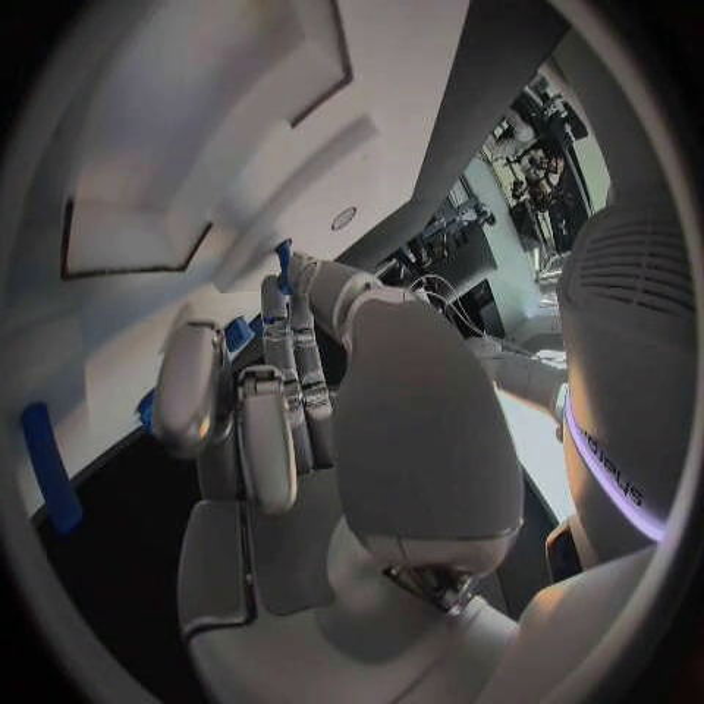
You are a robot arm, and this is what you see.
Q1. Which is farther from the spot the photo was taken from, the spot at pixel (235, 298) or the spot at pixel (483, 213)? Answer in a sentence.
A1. As for the spot at pixel (235, 298) and the spot at pixel (483, 213), the farther away is the spot at pixel (483, 213).

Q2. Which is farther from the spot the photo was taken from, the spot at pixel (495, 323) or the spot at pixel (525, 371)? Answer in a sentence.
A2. As for the spot at pixel (495, 323) and the spot at pixel (525, 371), the farther away is the spot at pixel (495, 323).

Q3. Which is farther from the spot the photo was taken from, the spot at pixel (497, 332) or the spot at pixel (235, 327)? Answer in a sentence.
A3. As for the spot at pixel (497, 332) and the spot at pixel (235, 327), the farther away is the spot at pixel (497, 332).

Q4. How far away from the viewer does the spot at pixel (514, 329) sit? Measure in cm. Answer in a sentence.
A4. The spot at pixel (514, 329) is at a depth of 234.2 cm.

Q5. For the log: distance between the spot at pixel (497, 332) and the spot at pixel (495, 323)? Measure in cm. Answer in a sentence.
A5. The Euclidean distance from the spot at pixel (497, 332) to the spot at pixel (495, 323) measures 11.9 cm.

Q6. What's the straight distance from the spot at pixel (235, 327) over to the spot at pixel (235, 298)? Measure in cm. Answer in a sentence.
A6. From the spot at pixel (235, 327) to the spot at pixel (235, 298) it is 2.9 cm.

